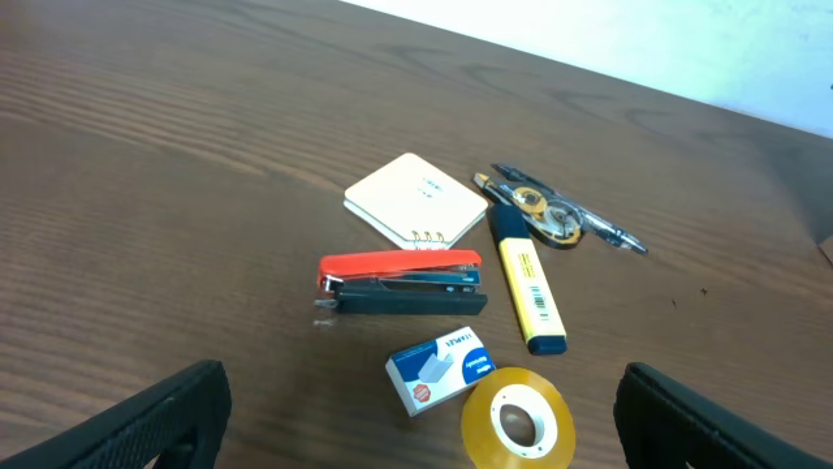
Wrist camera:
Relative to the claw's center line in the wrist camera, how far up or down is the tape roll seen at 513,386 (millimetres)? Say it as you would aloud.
ninety-six millimetres down
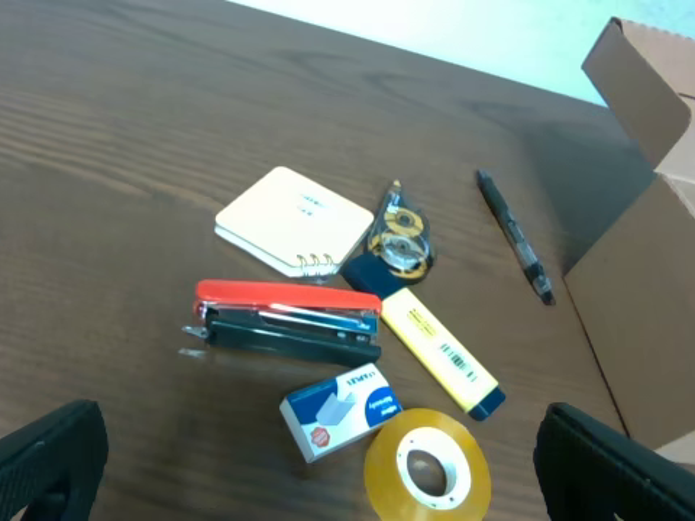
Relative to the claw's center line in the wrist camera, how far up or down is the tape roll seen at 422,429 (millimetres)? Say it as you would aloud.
ninety-seven millimetres down
